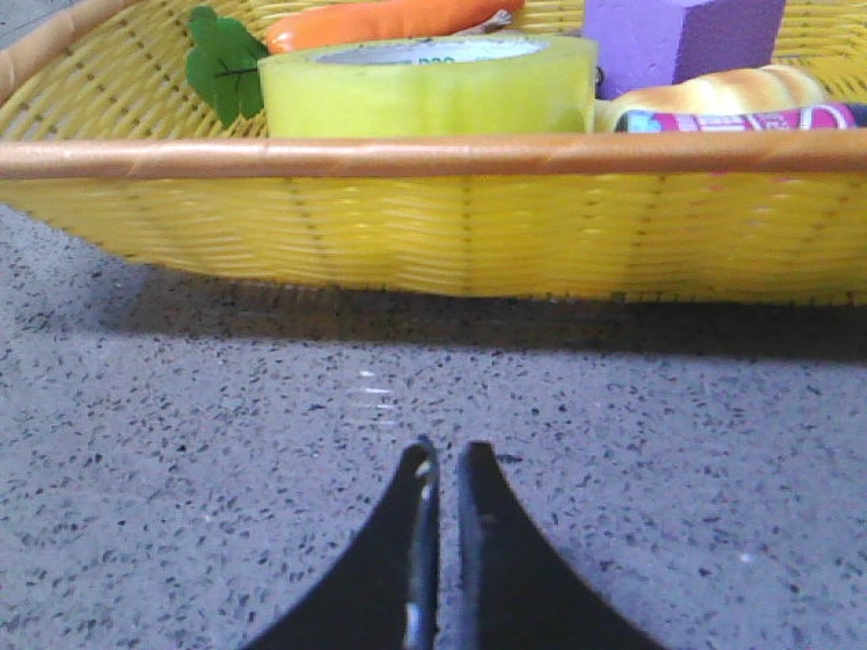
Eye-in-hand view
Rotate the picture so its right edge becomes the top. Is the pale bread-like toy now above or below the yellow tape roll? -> above
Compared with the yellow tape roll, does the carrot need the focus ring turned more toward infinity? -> yes
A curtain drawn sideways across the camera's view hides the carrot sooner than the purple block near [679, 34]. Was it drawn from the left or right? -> left
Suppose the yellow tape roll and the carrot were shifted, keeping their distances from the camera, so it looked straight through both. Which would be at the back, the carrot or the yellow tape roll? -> the carrot
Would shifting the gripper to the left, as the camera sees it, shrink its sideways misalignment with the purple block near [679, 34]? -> no
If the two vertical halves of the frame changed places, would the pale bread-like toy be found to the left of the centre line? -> yes
